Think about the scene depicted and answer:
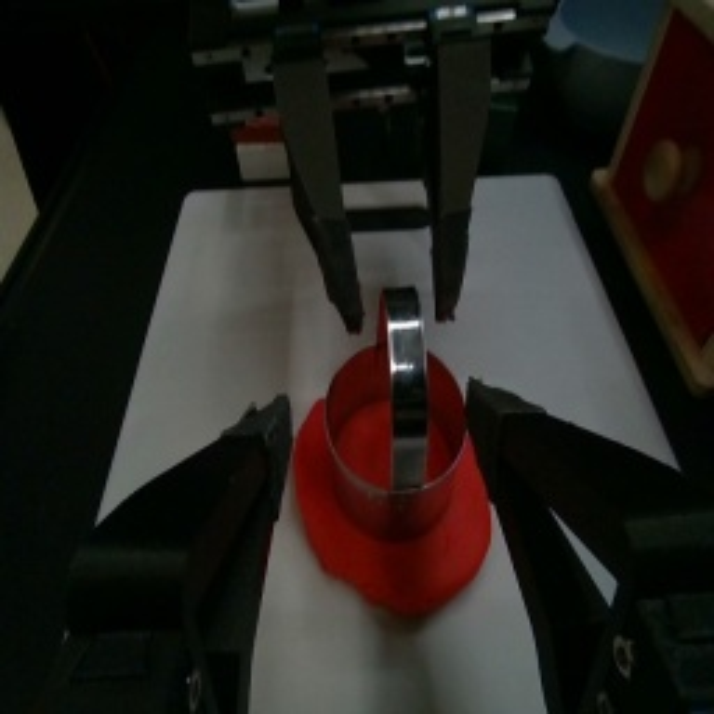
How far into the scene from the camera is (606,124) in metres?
0.335

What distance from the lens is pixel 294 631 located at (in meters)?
0.167

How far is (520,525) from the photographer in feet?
0.375

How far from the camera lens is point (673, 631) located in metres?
0.068

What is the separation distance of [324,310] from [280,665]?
144mm

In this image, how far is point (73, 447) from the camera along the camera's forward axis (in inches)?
8.25

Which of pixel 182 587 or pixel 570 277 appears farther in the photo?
pixel 570 277

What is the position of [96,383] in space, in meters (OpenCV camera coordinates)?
(-0.140, 0.011, 0.231)

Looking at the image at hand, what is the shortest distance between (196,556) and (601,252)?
293 mm

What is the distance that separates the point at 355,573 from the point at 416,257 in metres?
0.163

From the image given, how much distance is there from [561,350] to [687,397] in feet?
0.207

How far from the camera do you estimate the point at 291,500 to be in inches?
7.69

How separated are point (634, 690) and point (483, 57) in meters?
0.158

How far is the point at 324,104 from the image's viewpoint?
0.164 metres

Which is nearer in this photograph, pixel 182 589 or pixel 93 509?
pixel 182 589

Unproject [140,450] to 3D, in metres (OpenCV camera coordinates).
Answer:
(-0.105, 0.034, 0.209)

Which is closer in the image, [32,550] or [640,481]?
[640,481]

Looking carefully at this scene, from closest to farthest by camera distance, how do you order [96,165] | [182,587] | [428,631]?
[182,587]
[428,631]
[96,165]

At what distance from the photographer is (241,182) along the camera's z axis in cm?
33.4

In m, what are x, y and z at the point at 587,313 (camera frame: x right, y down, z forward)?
(0.134, -0.018, 0.257)

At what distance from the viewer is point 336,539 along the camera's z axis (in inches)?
6.98

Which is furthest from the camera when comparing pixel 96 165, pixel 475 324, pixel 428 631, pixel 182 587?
pixel 96 165

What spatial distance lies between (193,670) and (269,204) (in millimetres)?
273
